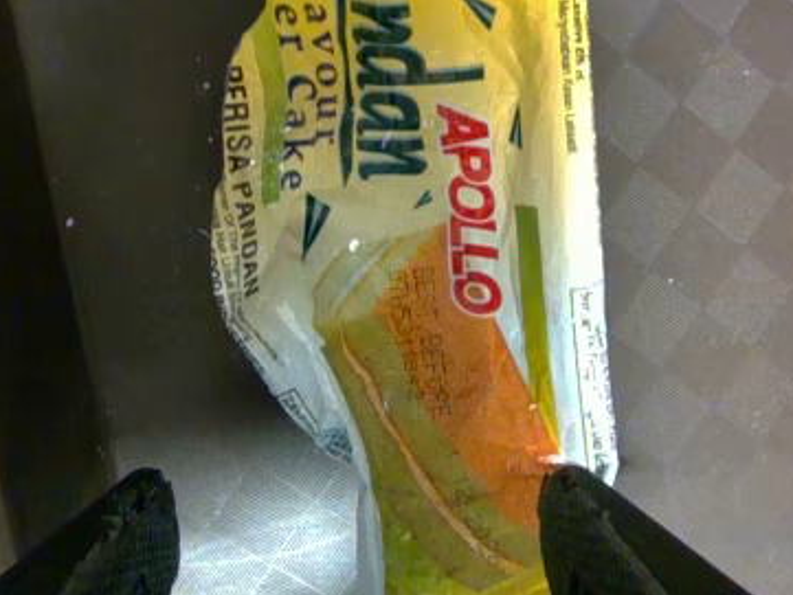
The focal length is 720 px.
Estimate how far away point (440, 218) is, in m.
0.095
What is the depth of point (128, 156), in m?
0.106
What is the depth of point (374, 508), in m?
0.095
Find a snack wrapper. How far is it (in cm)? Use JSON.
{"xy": [407, 229], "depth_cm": 9.4}
